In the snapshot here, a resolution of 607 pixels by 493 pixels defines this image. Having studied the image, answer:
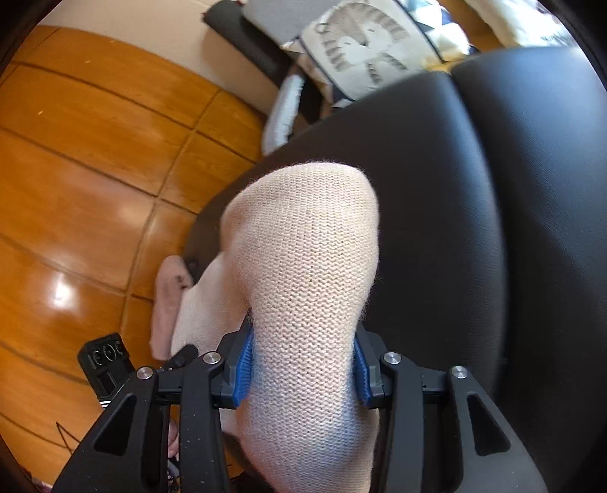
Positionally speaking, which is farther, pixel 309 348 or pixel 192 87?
pixel 192 87

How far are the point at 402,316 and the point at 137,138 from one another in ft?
3.644

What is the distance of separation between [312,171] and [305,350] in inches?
3.55

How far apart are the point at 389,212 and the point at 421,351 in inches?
4.79

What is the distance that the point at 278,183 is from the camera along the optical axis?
123 millimetres

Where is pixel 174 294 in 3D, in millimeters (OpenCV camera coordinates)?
(-327, 107, 545)

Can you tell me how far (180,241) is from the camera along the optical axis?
0.866 metres

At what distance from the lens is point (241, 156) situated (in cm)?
110.2

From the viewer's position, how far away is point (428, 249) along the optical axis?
161mm

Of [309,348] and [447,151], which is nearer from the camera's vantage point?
[309,348]

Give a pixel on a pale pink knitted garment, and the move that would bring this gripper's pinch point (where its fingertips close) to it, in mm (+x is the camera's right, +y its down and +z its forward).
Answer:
(304, 273), offset (1, -28, -31)

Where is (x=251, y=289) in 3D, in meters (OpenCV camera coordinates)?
(-0.023, 0.017, 0.109)

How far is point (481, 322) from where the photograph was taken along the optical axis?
0.115 m

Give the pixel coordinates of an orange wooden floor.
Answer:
(76,190)

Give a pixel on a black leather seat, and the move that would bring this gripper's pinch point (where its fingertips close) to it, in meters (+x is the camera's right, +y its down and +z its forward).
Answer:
[474, 190], offset (0.136, -0.087, 0.011)

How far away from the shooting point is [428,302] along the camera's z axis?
148 millimetres

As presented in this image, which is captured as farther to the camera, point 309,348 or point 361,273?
point 361,273

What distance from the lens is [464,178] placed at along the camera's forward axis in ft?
0.486

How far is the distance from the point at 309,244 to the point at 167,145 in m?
1.059

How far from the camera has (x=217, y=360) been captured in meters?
0.077
